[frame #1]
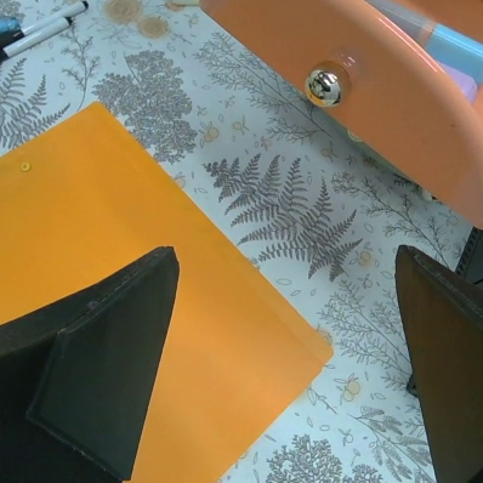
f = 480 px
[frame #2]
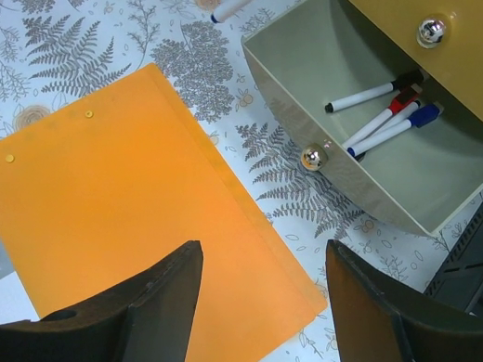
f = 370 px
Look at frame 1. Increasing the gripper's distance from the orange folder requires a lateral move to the right.
